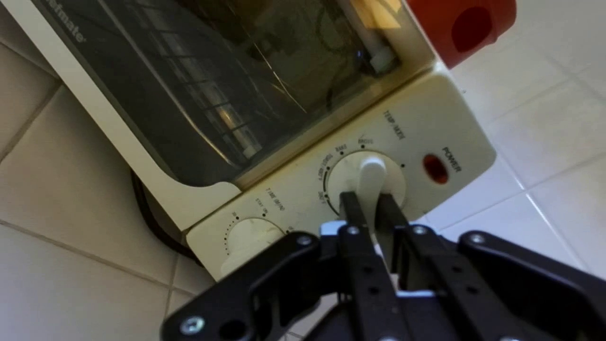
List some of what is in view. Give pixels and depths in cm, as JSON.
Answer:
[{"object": "round white top knob", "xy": [372, 175], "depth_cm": 16.1}]

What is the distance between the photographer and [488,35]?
235 mm

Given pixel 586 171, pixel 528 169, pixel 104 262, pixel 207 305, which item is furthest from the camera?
pixel 528 169

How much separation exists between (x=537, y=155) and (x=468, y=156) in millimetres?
290

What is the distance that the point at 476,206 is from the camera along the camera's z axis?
39.5cm

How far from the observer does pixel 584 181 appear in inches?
13.54

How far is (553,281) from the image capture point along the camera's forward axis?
0.098m

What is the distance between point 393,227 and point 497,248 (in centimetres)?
3.7

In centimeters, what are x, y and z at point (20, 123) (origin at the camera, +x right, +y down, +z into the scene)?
(-15.9, -2.7, 19.4)

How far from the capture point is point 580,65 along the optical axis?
0.417 m

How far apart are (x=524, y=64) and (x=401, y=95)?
0.413 m

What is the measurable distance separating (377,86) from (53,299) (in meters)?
0.183

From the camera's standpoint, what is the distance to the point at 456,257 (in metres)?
0.103

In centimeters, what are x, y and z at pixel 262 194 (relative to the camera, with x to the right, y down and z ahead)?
(-2.3, 1.2, 18.7)

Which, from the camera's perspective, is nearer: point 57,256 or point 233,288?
point 233,288

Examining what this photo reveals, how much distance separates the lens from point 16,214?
0.556ft

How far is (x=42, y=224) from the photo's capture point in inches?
6.95

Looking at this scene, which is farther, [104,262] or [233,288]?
[104,262]
